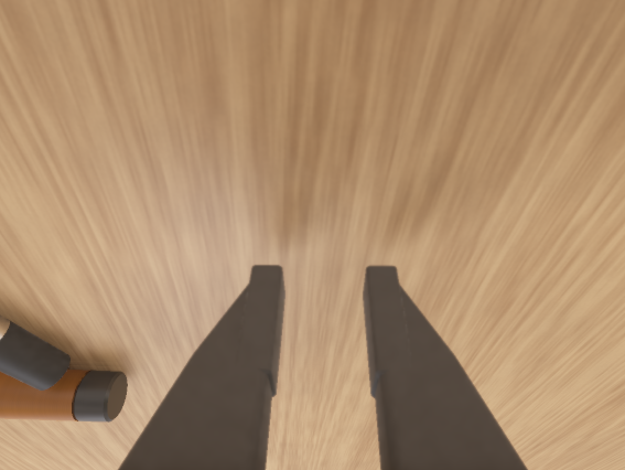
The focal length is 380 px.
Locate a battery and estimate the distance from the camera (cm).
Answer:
(13, 349), 13.0 cm

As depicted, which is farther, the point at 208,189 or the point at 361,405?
the point at 361,405

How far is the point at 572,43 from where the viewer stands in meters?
0.069

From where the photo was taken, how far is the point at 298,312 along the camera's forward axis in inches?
5.13

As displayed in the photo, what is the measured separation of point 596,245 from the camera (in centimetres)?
10.5

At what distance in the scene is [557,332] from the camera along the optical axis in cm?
13.7

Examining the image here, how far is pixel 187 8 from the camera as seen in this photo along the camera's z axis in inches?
2.61

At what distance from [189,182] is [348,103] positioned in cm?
4.3

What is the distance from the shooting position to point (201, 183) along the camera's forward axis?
0.093 m

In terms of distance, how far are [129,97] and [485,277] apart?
107 mm

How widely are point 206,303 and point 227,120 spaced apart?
6.9 cm

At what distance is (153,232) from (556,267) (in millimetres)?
118

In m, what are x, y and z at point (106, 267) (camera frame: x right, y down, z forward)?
(-0.062, 0.010, 0.115)

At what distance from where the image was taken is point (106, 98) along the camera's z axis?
0.078 m

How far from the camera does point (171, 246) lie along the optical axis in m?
0.109

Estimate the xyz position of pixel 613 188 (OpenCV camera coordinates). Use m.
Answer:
(0.074, -0.012, 0.091)
